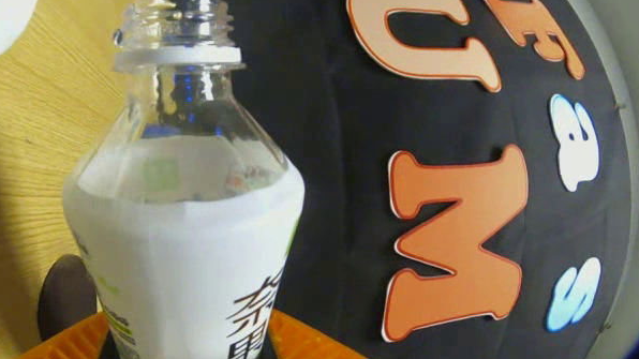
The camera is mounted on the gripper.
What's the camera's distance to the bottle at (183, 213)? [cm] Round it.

6

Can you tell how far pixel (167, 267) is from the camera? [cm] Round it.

6

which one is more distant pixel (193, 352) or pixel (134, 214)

pixel (193, 352)

